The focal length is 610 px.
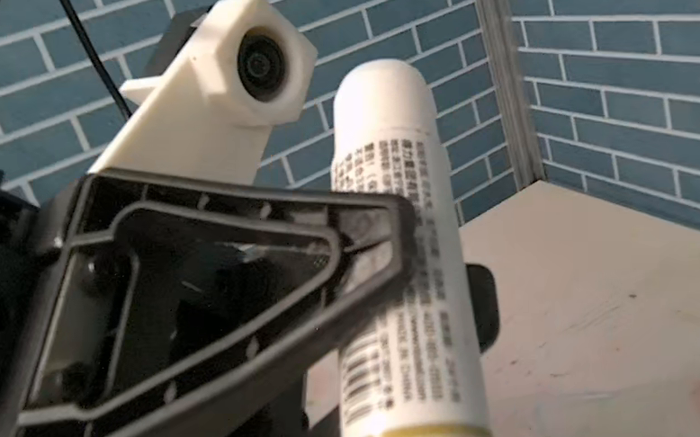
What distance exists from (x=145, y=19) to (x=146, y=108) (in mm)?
521

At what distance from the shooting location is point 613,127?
0.717 meters

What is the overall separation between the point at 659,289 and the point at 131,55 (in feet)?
1.901

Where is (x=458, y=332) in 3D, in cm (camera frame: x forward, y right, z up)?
(10.5, 1.9, -1.8)

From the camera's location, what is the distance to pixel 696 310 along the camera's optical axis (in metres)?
0.533

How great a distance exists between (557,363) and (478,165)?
38.3cm

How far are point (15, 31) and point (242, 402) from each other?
61.3 cm

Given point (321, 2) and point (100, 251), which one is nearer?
point (100, 251)

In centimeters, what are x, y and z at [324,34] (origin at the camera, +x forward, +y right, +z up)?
(73.3, -2.7, 21.2)

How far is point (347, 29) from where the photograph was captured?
0.741 meters

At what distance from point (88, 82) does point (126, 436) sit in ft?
1.977

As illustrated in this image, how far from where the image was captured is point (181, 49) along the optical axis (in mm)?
195

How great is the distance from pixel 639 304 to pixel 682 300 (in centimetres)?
3.8

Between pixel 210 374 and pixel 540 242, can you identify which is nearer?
pixel 210 374

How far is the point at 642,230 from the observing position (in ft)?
2.158

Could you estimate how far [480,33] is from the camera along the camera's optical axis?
82.1cm

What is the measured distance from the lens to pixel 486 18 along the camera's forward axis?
0.806m

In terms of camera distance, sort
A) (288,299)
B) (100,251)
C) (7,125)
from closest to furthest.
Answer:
(288,299)
(100,251)
(7,125)

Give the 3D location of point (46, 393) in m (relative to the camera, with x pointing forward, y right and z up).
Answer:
(0.121, -0.054, -0.029)

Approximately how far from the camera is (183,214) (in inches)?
5.13

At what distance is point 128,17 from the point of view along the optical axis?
64.3cm

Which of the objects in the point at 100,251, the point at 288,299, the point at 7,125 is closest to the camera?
the point at 288,299

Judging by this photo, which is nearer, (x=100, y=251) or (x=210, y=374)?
(x=210, y=374)
